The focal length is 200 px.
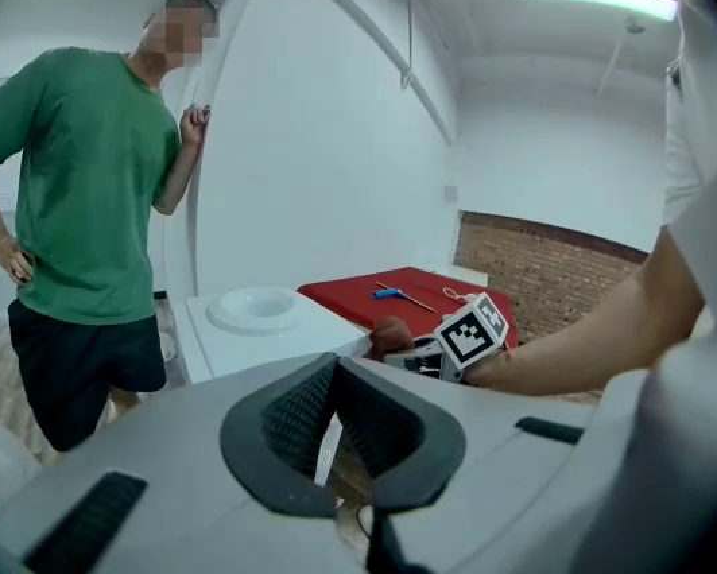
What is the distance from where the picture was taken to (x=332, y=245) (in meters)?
0.904

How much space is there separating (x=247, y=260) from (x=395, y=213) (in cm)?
101.5

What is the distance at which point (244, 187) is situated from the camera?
513mm

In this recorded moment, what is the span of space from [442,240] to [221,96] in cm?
230.9

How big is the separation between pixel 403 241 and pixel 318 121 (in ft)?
3.434

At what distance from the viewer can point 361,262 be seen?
1.136 metres

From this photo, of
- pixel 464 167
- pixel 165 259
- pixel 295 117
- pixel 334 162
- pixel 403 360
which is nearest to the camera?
pixel 403 360

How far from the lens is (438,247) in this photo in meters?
2.237

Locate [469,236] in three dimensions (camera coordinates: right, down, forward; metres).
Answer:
(1.335, -0.579, 2.269)

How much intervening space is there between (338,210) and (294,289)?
1.313ft

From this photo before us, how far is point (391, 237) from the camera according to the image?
1341 millimetres

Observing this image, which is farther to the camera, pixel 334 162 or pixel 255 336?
pixel 334 162

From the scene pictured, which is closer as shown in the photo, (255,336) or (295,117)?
(255,336)

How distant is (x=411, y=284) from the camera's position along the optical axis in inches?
44.93

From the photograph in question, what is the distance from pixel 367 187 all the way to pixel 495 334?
955 millimetres

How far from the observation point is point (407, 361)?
1.074 ft

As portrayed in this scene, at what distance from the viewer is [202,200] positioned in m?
0.428

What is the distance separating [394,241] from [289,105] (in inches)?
40.80

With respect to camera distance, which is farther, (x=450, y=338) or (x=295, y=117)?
(x=295, y=117)

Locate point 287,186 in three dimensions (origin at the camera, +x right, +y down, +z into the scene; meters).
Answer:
(-0.242, -0.351, 0.631)

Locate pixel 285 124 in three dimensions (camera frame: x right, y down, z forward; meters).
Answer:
(-0.237, -0.549, 0.537)

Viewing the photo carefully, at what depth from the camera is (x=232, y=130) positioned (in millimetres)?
416

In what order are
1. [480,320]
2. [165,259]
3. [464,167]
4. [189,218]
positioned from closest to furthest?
[480,320], [189,218], [165,259], [464,167]
